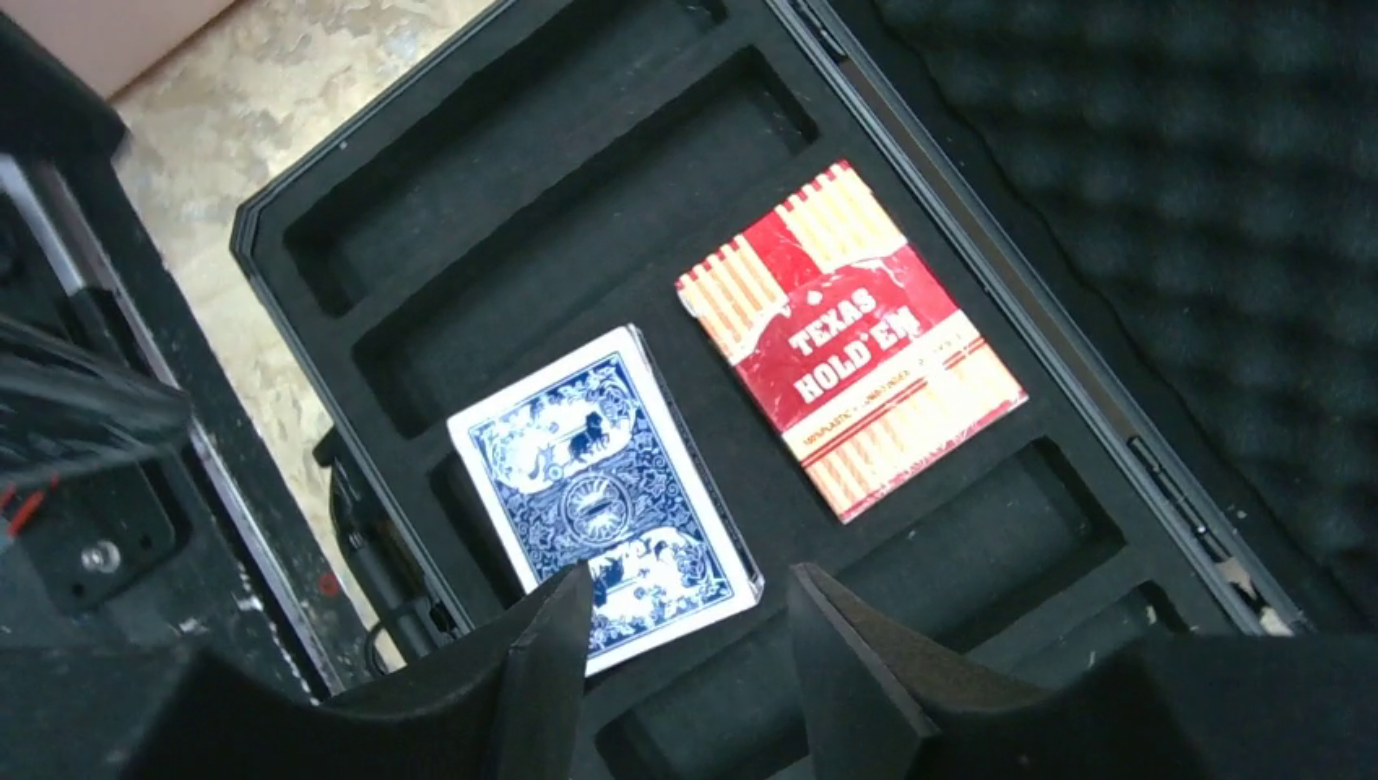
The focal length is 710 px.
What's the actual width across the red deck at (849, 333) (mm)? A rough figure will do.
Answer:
65mm
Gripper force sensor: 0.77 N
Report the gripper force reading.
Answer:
The gripper force reading is 0.77 N.
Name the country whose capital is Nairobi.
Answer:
Nairobi is the capital of Kenya.
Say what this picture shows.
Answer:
It shows a gripper above an open black case with two packs of playing cards lying on its foam insert.
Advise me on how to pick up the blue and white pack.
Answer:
Grip its sides gently and evenly.
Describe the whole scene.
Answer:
An open black case with a foam insert holds two packs of playing cards, one with a blue and white pattern and one in a red and cream box. The dark jaws of a gripper reach in from the bottom edge. Wavy black foam is visible on the right, and a mottled beige surface shows at the upper left.
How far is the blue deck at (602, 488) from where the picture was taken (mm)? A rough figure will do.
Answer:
213mm
